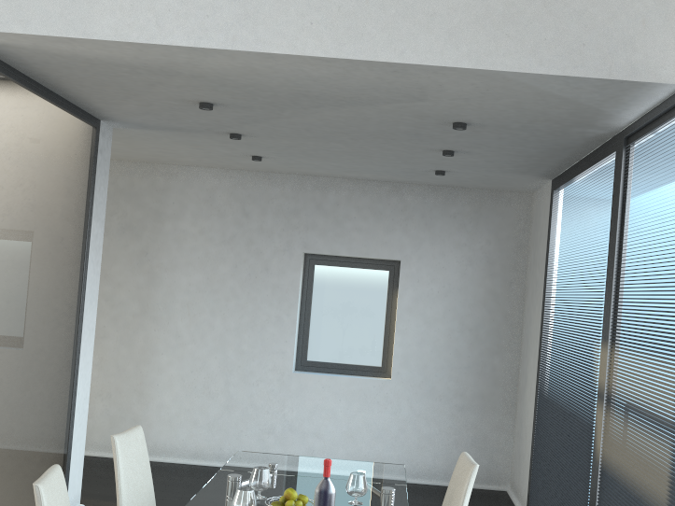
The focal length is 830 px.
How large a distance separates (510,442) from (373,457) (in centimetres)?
124

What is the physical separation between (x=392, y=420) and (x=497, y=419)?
947 mm

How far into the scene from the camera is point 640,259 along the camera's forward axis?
411 centimetres

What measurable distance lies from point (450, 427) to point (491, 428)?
371 millimetres

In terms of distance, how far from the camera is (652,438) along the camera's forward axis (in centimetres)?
362

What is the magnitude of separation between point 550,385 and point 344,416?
7.19 ft

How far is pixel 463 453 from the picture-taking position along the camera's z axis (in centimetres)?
386

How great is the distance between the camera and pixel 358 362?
771 cm

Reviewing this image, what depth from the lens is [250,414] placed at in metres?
7.53

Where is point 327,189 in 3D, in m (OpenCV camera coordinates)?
(-0.09, -0.57, 7.59)

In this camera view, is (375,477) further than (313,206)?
No

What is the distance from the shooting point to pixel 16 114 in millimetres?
4524

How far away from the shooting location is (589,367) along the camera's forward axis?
16.1ft

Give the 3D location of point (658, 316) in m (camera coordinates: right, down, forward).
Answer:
(1.44, 0.28, 3.65)

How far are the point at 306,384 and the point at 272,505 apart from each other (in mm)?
4365

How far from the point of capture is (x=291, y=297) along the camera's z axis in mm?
7564

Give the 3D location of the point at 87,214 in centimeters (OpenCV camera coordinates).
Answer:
(-167, -26, 564)

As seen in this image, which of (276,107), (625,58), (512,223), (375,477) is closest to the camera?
(625,58)

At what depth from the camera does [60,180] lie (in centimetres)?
515

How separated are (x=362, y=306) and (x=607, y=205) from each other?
3.31m

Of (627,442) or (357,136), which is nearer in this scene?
(627,442)

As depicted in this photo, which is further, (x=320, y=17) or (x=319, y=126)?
(x=319, y=126)

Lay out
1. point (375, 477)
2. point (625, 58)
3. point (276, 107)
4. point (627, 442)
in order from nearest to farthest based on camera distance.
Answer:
point (625, 58) → point (627, 442) → point (375, 477) → point (276, 107)
